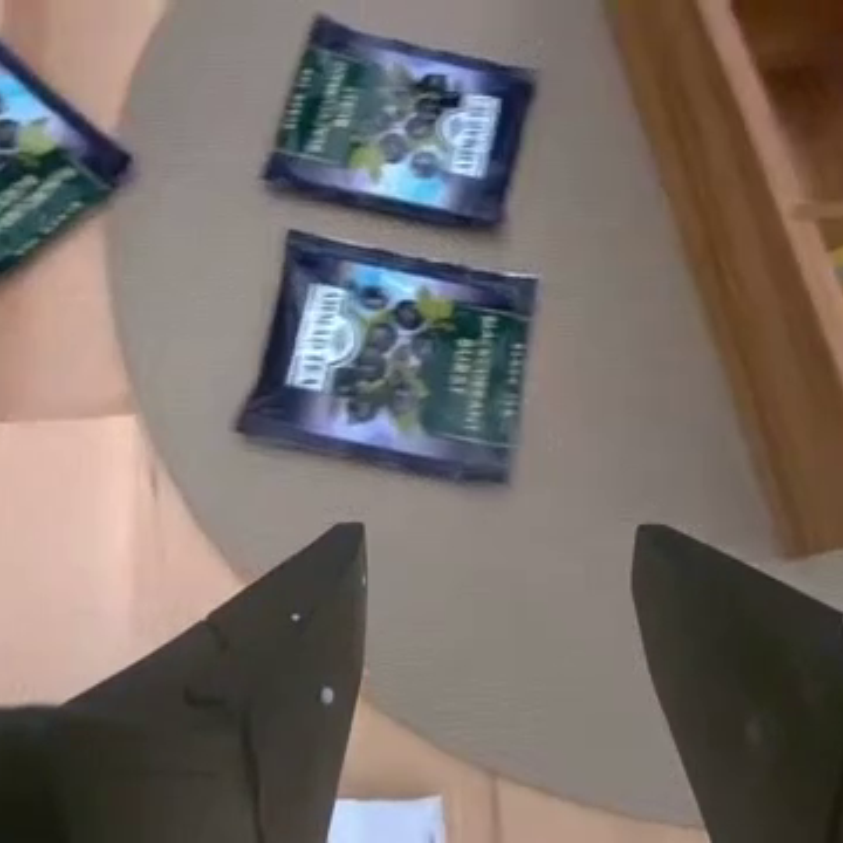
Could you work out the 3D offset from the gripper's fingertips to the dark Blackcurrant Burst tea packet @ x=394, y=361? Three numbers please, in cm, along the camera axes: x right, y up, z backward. (-2.4, 3.6, -10.8)
